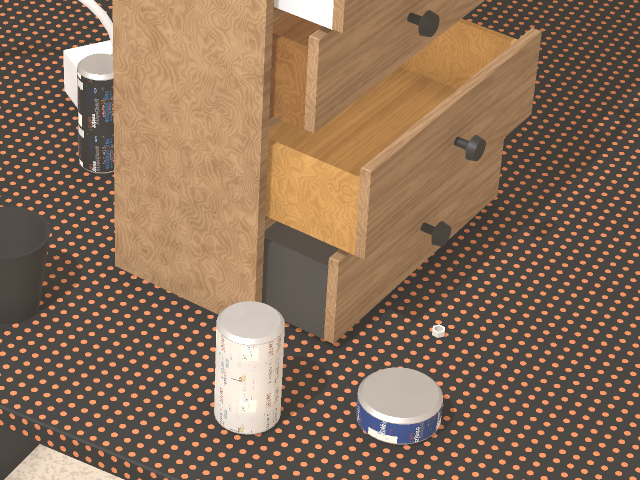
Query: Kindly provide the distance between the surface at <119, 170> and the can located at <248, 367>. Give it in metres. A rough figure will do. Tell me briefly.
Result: Estimated: 0.3 metres.
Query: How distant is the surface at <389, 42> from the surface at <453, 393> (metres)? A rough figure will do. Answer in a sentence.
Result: I get 0.4 metres.
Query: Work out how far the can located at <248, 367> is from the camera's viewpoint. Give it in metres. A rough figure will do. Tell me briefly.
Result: Somewhere near 2.1 metres.
